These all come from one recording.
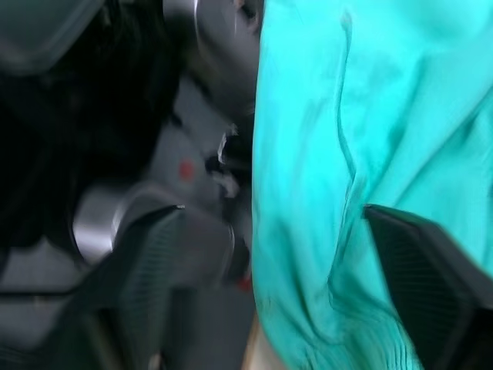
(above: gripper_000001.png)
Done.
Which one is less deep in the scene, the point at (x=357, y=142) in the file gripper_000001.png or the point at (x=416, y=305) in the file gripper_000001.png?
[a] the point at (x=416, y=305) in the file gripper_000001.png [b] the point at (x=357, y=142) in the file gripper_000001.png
[a] the point at (x=416, y=305) in the file gripper_000001.png
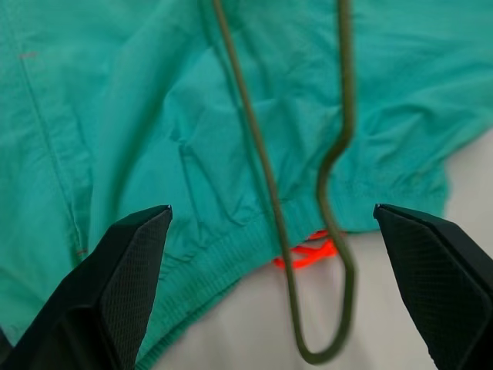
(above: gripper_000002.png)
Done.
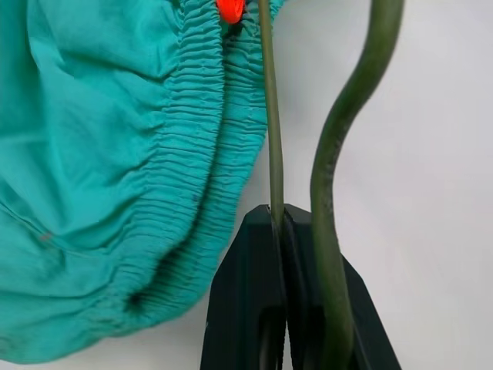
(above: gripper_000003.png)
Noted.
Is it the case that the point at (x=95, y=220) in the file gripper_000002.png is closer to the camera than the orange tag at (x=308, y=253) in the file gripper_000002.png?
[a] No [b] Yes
[b] Yes
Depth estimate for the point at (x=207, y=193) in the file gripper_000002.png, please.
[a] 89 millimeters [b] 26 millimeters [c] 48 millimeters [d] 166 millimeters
[d] 166 millimeters
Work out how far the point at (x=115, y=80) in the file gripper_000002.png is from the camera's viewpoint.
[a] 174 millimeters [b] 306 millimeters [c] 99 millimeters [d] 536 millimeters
[a] 174 millimeters
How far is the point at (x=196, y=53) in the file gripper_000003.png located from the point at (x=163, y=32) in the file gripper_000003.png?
15 millimeters
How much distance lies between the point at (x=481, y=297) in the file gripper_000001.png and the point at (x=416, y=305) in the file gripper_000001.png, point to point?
19 millimeters
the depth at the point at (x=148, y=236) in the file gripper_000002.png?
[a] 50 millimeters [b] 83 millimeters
[b] 83 millimeters
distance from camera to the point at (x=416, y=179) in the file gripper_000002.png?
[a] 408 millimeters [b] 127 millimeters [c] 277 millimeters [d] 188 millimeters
[d] 188 millimeters
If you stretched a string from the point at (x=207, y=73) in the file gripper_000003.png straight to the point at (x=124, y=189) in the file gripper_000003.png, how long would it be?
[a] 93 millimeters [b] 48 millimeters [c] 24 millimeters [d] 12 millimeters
[b] 48 millimeters
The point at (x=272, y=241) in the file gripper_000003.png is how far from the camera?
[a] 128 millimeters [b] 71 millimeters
[b] 71 millimeters
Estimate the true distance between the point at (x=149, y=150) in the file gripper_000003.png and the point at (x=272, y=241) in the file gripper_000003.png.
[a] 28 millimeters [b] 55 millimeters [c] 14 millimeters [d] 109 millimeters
[b] 55 millimeters
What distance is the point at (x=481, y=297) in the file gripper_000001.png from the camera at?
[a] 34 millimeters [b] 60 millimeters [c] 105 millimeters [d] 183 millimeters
[b] 60 millimeters
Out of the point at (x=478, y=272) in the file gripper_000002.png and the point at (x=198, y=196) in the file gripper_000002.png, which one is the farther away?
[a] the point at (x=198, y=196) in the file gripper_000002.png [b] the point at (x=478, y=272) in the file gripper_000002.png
[a] the point at (x=198, y=196) in the file gripper_000002.png
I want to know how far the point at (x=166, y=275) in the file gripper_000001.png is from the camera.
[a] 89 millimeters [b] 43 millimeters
[a] 89 millimeters
